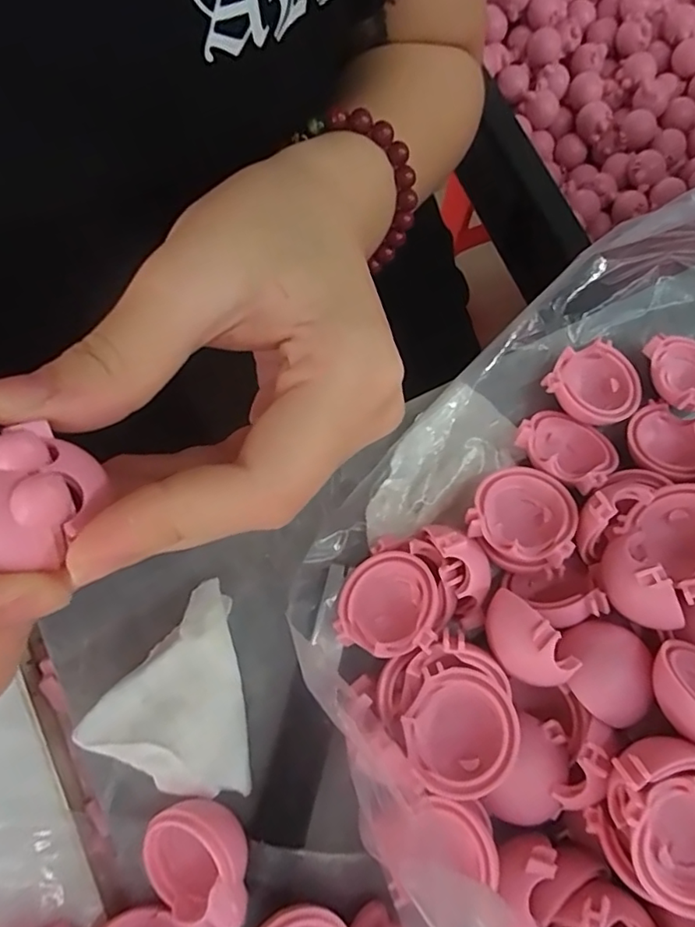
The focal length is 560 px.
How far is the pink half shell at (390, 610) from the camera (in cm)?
16.2
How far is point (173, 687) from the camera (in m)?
0.154
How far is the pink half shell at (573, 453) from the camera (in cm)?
18.0
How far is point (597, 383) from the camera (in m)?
0.178
